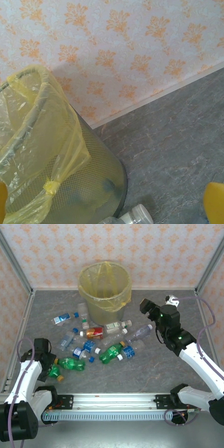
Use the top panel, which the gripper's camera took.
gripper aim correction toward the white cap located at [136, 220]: 5.2 centimetres to the right and 22.9 centimetres down.
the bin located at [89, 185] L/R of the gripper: Left.
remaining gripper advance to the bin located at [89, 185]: 17.0 centimetres.
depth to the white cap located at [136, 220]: 33.2 centimetres.
